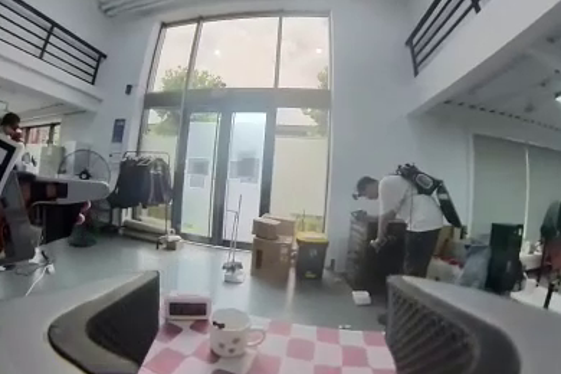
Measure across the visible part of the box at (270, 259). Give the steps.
Actual size ≈ 45.1 cm
Opposite edges: (251, 258), (289, 260)
Size in pixels = √((289 - 251)² + (260 - 258)²) = 38 px
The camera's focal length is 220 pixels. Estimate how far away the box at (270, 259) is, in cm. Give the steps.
Depth = focal length · actual size / size in pixels = 220 · 45.1 / 38 = 261.1 cm
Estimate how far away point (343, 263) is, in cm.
291.7
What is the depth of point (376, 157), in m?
2.94
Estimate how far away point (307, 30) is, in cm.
354.7
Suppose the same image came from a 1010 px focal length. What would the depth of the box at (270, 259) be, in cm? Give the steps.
Depth = focal length · actual size / size in pixels = 1010 · 45.1 / 38 = 1198.7 cm
